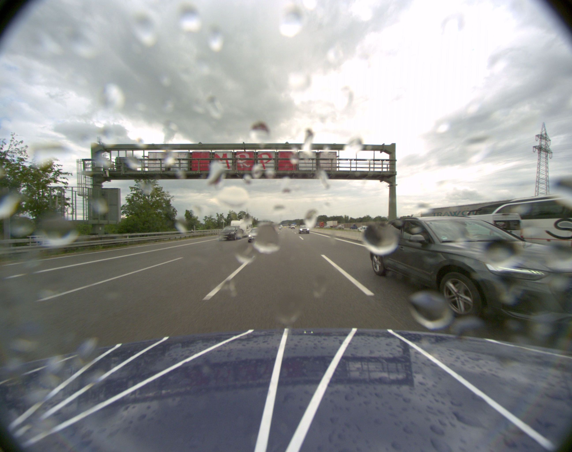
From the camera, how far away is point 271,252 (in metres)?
12.6

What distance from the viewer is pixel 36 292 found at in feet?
18.2

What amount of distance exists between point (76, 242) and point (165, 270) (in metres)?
13.0

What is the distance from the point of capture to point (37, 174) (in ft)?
74.8

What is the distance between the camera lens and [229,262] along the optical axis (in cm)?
949

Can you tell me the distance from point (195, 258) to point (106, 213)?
13366mm

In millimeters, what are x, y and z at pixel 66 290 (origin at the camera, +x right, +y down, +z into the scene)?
(-6305, 1768, 5750)

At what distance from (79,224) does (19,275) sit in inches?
349

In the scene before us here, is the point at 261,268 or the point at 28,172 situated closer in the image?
the point at 261,268

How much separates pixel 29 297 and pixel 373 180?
19.3 meters

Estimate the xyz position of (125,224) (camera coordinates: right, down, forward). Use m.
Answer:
(-28.07, -0.63, 34.77)

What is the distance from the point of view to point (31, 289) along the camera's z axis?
5960 millimetres

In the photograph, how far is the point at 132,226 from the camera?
35716 mm

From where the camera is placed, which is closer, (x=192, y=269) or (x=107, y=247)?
(x=192, y=269)

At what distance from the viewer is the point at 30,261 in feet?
35.7

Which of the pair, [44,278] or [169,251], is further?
[169,251]

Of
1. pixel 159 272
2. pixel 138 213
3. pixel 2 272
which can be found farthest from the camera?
pixel 138 213

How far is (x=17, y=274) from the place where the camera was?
7.90m

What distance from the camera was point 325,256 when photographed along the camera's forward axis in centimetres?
1046

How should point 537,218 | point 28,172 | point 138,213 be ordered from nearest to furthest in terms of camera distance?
point 537,218, point 28,172, point 138,213

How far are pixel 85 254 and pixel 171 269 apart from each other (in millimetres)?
10677

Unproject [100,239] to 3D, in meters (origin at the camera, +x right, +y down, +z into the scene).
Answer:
(-14.95, 0.87, 16.06)

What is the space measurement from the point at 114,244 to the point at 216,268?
1515cm
